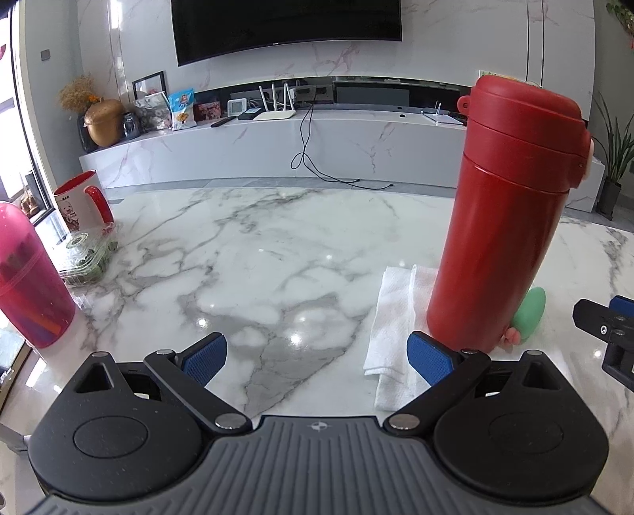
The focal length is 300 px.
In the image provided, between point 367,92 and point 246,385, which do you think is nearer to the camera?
point 246,385

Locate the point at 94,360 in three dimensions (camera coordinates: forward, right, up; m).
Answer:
(0.078, -0.079, -0.034)

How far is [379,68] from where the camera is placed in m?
1.25

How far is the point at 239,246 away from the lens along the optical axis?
32.2 centimetres

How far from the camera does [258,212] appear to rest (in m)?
0.38

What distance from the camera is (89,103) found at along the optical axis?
1442 mm

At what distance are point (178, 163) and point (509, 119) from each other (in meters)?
1.77

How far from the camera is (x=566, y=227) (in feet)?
1.06

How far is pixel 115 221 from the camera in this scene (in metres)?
0.41

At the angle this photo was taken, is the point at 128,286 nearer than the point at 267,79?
Yes

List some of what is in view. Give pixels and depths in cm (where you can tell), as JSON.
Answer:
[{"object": "folded white cloth", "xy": [392, 328], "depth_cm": 21.6}, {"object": "pink tumbler", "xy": [27, 285]}, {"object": "red flask", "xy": [507, 222], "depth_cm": 12.3}, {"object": "clear plastic box", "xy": [84, 255]}]

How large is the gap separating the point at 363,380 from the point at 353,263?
0.12m

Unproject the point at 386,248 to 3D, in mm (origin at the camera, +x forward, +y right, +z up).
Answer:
(302, 71, 16)

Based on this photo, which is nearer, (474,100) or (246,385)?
(474,100)

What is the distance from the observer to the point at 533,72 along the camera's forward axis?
3.284ft

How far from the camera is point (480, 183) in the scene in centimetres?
12.4

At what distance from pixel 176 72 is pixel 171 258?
176.9 centimetres

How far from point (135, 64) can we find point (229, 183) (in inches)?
47.51
